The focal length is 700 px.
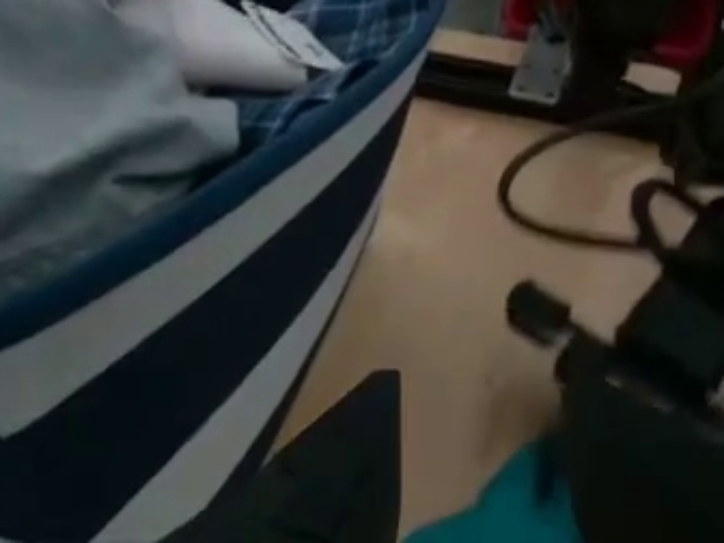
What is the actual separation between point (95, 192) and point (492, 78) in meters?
0.58

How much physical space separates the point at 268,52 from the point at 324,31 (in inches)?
1.78

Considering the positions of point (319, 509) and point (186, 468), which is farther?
point (186, 468)

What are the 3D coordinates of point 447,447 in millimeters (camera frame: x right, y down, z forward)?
(51, 103, 404)

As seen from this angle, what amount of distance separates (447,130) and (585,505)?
0.60 m

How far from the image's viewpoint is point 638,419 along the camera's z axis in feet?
0.28

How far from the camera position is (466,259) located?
53.0 centimetres

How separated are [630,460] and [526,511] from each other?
322mm

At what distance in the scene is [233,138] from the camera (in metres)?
0.23

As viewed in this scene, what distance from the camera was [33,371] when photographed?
14.7 centimetres

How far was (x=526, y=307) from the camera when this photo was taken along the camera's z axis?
395 mm

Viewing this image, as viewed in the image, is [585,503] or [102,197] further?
[102,197]

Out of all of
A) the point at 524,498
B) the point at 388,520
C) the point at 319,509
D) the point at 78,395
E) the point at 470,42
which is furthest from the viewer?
the point at 470,42

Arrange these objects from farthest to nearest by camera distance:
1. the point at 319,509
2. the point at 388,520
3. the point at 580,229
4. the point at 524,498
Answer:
the point at 580,229 → the point at 524,498 → the point at 388,520 → the point at 319,509

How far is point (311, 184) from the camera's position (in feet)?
0.71

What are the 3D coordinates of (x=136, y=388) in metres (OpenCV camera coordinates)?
(-0.057, 0.030, 0.184)

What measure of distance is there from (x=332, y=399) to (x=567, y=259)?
22.2 centimetres

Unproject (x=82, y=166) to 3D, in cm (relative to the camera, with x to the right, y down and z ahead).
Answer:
(-7.9, -3.0, 20.6)

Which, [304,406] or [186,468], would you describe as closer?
[186,468]

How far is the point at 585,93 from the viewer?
2.194 feet

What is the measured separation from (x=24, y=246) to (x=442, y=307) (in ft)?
1.07

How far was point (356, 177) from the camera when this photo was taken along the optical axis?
10.52 inches

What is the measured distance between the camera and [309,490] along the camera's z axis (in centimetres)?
6.8
